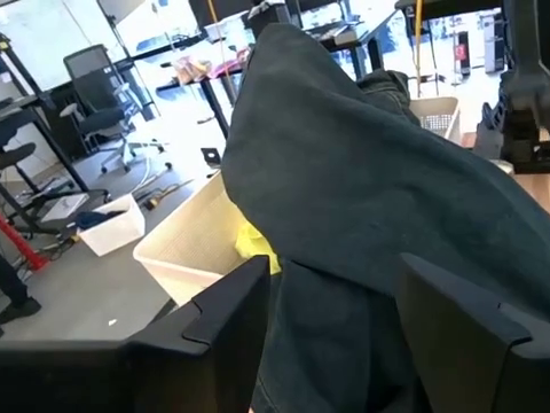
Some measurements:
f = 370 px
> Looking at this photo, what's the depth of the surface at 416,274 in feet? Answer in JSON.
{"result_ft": 0.3}
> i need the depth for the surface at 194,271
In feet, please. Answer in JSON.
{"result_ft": 1.2}
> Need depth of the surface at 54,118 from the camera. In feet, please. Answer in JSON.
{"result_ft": 13.0}
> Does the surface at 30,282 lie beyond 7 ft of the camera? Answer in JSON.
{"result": true}
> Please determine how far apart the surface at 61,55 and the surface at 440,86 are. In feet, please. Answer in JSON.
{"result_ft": 11.8}
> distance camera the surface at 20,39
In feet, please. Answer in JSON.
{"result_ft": 11.5}
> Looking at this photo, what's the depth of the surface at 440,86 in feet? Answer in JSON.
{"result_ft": 10.0}
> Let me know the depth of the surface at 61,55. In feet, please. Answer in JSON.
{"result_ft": 12.3}
